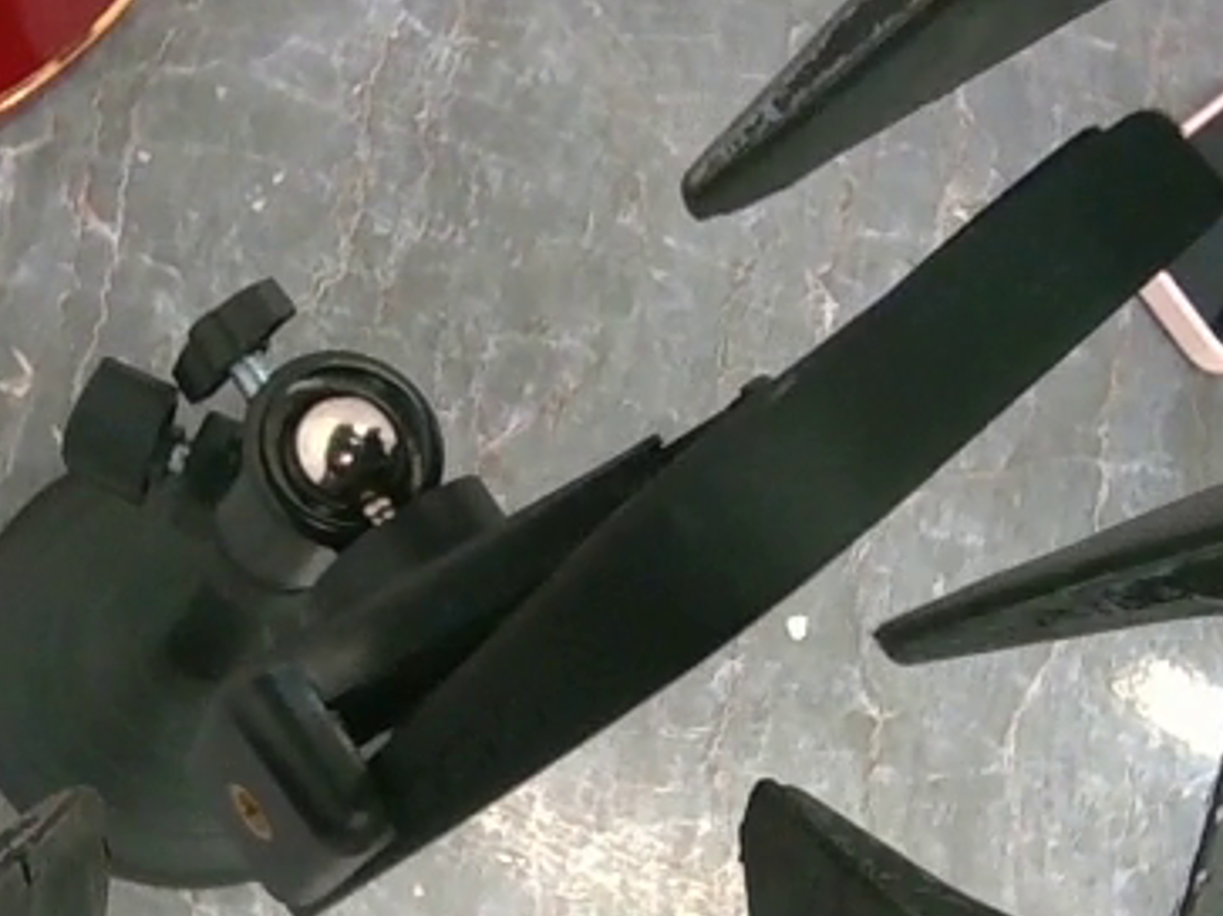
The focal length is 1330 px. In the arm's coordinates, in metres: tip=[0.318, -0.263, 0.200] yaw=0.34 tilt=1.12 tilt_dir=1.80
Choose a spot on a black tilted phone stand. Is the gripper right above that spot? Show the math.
Black tilted phone stand: pixel (456, 604)
Where the gripper would land: (425, 822)
Error right in the image ≈ 0.002 m
Error up in the image ≈ 0.025 m
Image right, in the arm's axes = (cos(yaw), sin(yaw)) = (cos(0.34), sin(0.34)) = (0.943, 0.333)
Image up, in the arm's axes = (-sin(yaw), cos(yaw)) = (-0.333, 0.943)
Move = error right × image right + error up × image up = 0.002 × (0.943, 0.333) + 0.025 × (-0.333, 0.943) = (-0.006, 0.024) m
Goal = tip + move = (0.318, -0.263) + (-0.006, 0.024) = (0.312, -0.239) m
Length of the move = √((-0.006)² + 0.024²) = 0.025 m
Lined up (within 0.02 m)? 0.025 ≥ 0.02, so no
